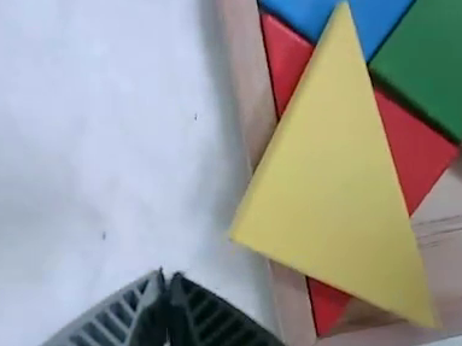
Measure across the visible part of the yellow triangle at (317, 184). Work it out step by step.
Physical span: about 4.3 cm
Edge pixels: (237, 208), (393, 163)
Span in pixels = sqrt((393 - 237)^2 + (208 - 163)^2) = 162 px
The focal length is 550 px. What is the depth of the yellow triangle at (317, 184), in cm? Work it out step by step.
Depth = focal length * physical span / span in pixels = 550 * 4.3 / 162 = 14.6 cm
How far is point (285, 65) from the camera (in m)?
0.139
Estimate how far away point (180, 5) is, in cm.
13.6
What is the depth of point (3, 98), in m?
0.143
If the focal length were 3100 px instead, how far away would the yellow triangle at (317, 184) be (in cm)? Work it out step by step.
Depth = focal length * physical span / span in pixels = 3100 * 4.3 / 162 = 82.3 cm
